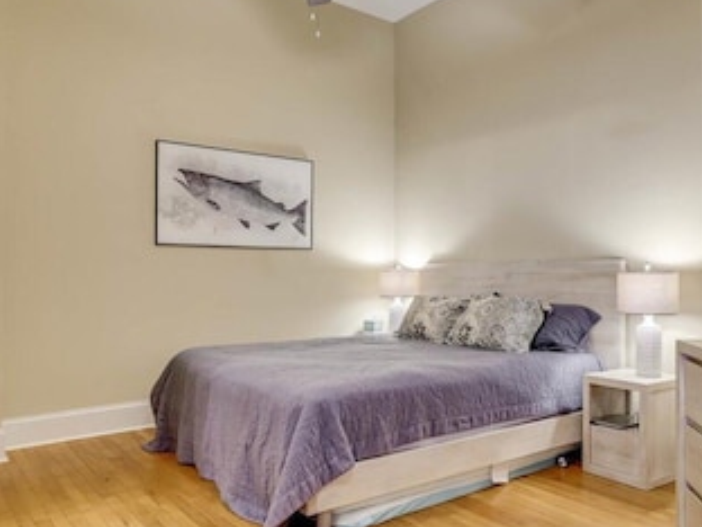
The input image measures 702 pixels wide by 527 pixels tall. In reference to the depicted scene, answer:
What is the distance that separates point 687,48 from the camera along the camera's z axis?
123 inches

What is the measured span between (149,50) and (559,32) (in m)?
2.88

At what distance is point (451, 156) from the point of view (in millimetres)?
5085

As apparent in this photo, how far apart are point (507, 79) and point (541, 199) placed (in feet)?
3.31

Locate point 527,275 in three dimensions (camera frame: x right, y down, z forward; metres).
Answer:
(1.29, 0.09, 4.22)

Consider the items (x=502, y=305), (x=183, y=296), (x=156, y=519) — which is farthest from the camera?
(x=183, y=296)

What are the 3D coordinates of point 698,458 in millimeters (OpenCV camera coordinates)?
(1234, 693, 1958)

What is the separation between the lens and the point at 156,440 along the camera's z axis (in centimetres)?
396

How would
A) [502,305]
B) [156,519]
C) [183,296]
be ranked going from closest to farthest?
[156,519]
[502,305]
[183,296]

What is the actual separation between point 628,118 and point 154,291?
343cm

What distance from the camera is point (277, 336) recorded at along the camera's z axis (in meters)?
5.09

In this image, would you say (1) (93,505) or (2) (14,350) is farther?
(2) (14,350)

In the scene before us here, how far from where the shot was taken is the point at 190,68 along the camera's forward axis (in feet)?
15.7

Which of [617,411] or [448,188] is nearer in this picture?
[617,411]

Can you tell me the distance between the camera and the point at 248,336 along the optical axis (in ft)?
16.3

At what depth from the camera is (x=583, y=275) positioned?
148 inches

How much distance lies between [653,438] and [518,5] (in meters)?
3.24

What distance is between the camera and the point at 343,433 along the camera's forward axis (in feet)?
8.17

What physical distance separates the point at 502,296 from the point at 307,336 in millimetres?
1788

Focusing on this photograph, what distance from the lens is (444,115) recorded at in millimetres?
5173

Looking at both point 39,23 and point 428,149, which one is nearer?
point 39,23

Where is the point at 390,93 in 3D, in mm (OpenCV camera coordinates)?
(415, -1597, 5762)

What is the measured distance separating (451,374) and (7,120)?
319 centimetres
